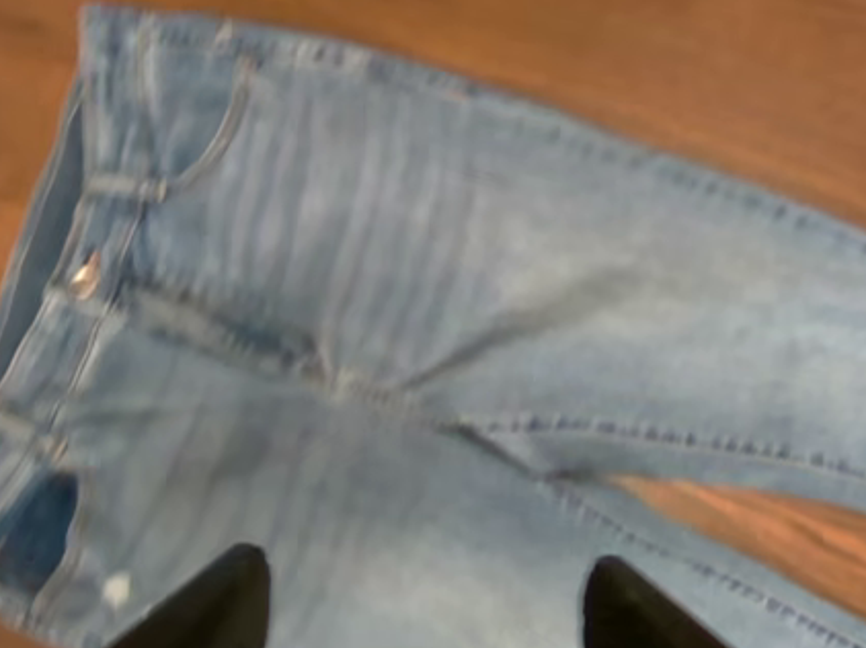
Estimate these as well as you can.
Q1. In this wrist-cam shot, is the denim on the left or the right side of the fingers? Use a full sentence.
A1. The lateral correction needed for the denim is to the left.

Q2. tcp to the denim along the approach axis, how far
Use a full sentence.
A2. In the gripper's forward direction, the gap from the tips to the denim measures 331 mm.

